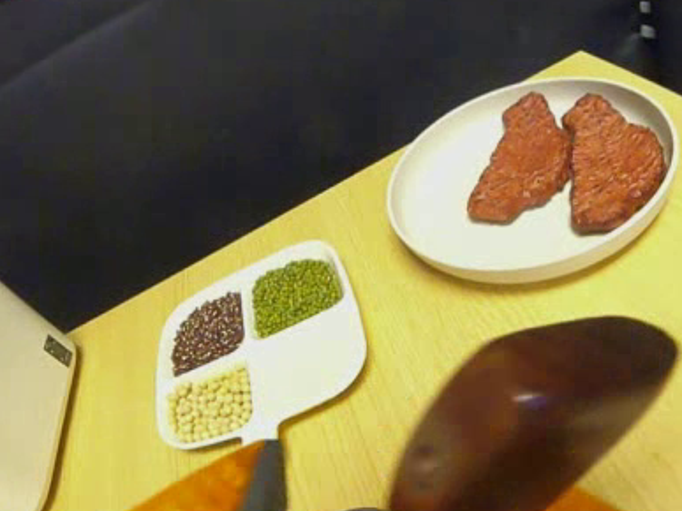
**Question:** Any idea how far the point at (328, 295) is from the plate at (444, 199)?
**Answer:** Looks like 11.0 cm.

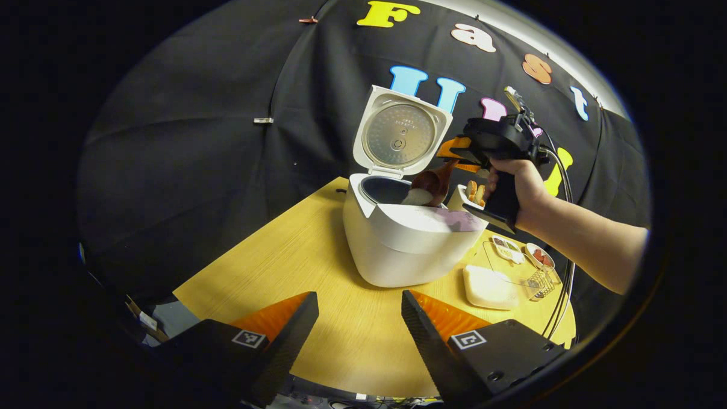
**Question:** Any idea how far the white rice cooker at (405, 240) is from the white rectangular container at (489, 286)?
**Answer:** Looks like 33.5 cm.

